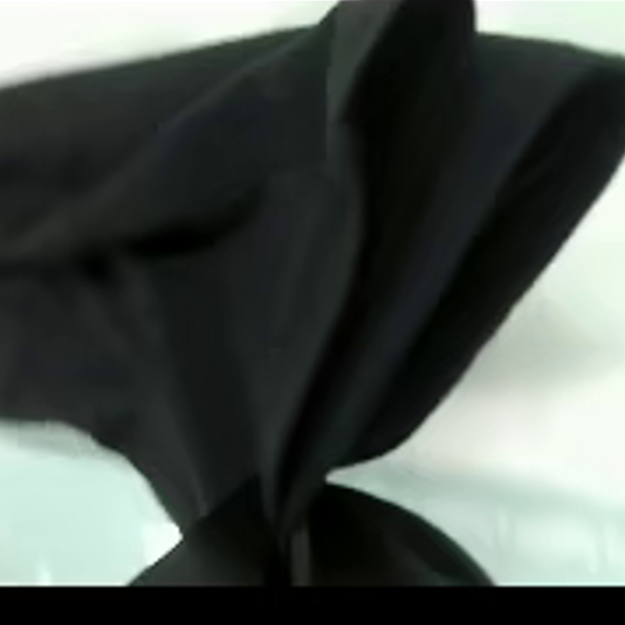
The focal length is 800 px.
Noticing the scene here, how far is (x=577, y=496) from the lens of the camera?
0.26m

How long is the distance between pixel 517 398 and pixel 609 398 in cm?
2.9

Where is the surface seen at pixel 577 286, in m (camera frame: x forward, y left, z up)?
(0.244, -0.079, 0.008)

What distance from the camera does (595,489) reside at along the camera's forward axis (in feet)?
0.84

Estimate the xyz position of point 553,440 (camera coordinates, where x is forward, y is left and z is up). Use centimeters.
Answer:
(26.0, -7.7, -4.1)

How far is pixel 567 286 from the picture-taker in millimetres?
245

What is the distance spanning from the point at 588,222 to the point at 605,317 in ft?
0.09

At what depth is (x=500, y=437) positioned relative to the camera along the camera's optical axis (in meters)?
0.27

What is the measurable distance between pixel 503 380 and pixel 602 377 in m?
0.03

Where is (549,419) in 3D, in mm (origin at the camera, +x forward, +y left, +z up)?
(259, -75, -34)

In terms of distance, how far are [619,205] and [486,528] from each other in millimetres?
118

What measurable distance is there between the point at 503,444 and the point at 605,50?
124mm

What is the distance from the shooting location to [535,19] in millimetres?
231

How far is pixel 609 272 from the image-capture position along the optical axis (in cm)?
23.7

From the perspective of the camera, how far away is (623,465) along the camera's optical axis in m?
0.25

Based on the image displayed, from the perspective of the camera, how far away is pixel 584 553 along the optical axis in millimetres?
262

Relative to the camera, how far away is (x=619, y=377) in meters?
0.24
